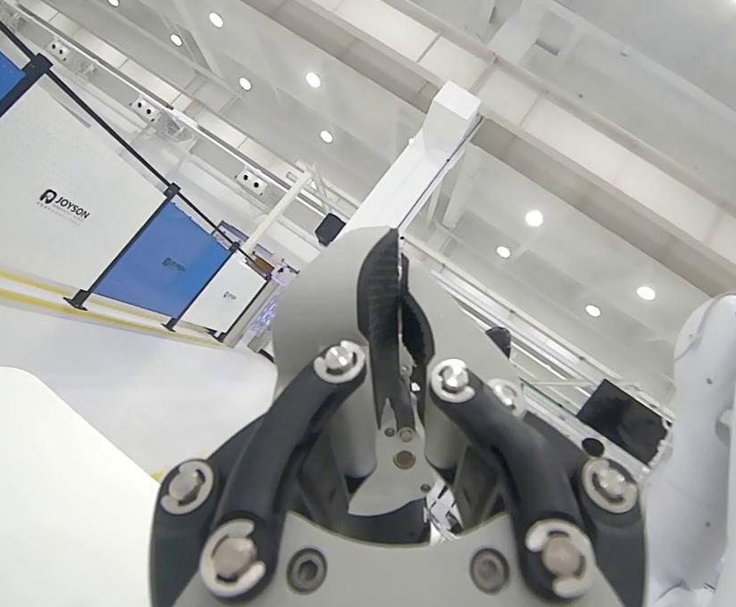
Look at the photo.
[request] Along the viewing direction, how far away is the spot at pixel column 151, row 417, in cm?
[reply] 246.5 centimeters
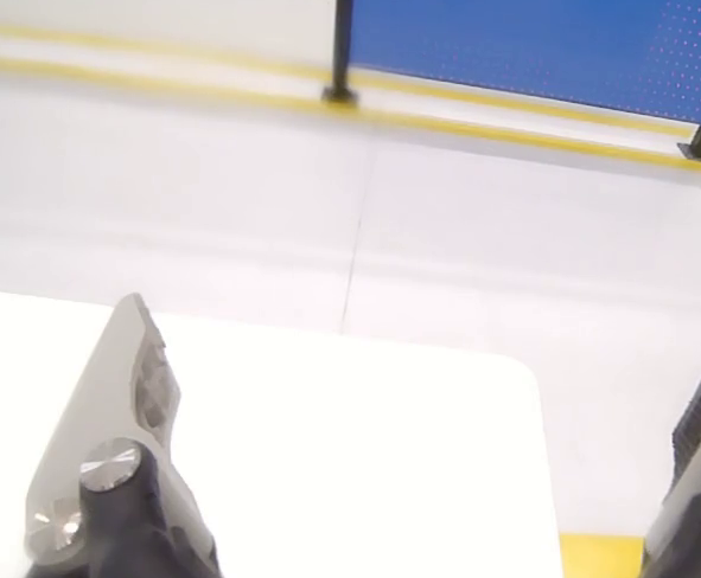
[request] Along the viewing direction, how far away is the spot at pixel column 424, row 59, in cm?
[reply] 195.7 centimeters
